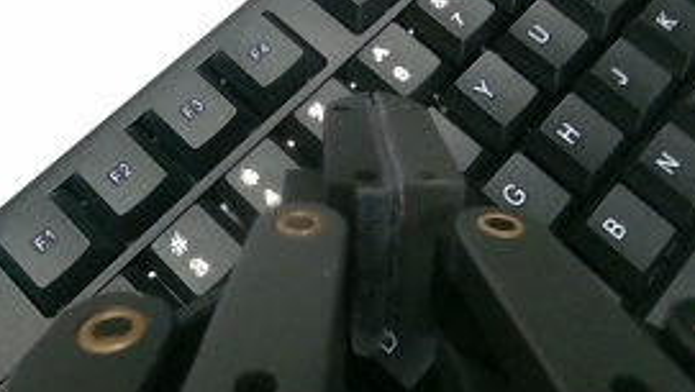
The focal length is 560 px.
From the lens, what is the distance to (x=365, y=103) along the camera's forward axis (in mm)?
103

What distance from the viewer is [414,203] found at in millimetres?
82

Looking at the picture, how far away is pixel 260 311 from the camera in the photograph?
0.06 metres

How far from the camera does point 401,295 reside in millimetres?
88

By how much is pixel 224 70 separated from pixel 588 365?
3.55 inches

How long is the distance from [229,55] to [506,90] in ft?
0.19

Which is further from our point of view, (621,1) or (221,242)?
(621,1)

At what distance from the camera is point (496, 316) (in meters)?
0.07

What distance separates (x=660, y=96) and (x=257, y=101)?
0.279ft

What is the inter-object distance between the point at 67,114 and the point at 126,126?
3.3cm

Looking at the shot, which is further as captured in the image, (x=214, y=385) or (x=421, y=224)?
(x=421, y=224)

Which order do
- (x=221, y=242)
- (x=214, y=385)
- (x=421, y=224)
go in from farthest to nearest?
(x=221, y=242)
(x=421, y=224)
(x=214, y=385)

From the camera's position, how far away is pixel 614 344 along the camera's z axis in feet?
0.19

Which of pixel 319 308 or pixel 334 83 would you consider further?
pixel 334 83

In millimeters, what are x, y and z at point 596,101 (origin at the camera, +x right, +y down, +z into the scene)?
(53, -20, 119)

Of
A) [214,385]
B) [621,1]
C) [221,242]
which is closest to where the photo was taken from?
[214,385]

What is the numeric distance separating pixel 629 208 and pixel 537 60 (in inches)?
1.42

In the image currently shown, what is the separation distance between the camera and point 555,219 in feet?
0.36

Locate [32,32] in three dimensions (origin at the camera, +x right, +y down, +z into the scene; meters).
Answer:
(-0.081, -0.042, 0.140)

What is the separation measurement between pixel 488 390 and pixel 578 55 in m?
0.08

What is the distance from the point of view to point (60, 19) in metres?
0.14

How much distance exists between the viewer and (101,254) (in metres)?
0.10

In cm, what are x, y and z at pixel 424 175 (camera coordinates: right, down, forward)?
(1.1, -0.3, 8.3)
